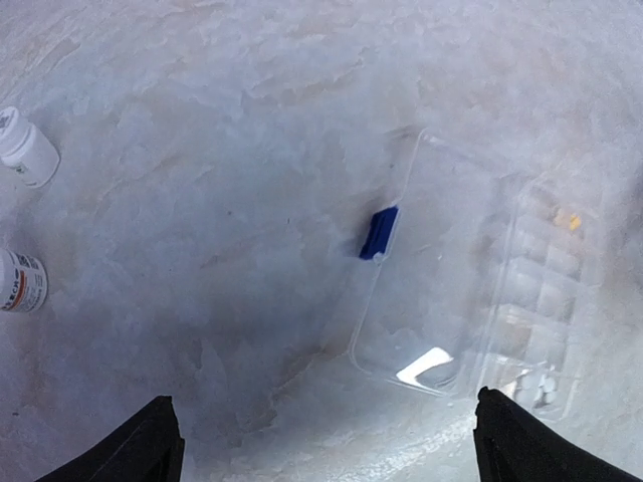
camera depth of the spot at (120, 446): 6.3 cm
nearer the camera, the spot at (496, 288) or the spot at (302, 32): the spot at (496, 288)
the spot at (352, 439) → the spot at (470, 63) length: 24.8 cm
farther from lens, the spot at (509, 201) or the spot at (352, 439): the spot at (509, 201)
distance camera to the spot at (470, 63): 21.6 cm
the spot at (246, 66) depth from viewpoint: 20.2 cm
straight-line distance the spot at (246, 66) to the spot at (496, 288): 19.8 cm
